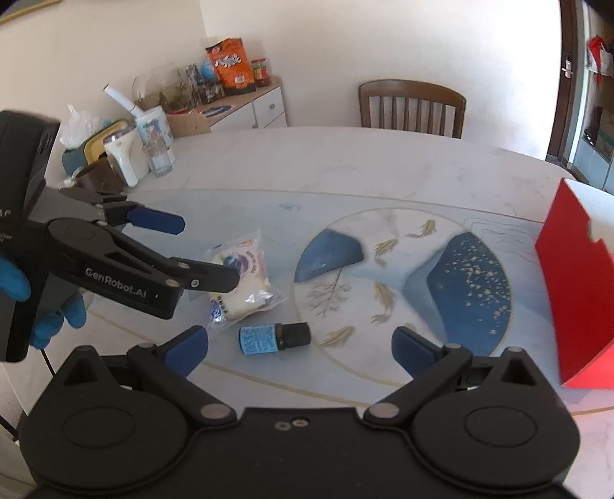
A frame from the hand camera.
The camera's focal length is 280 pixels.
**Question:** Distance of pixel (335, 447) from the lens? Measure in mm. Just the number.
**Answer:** 46

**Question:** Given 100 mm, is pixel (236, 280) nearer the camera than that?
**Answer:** no

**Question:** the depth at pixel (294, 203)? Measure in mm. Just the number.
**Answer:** 415

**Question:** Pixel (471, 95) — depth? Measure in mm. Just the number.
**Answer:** 901

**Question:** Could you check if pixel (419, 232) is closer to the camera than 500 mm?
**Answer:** yes

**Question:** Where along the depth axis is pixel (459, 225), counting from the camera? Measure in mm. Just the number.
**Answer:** 336

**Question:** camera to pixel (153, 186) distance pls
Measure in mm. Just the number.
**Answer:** 553

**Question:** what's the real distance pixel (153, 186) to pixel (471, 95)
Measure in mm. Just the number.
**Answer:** 1231

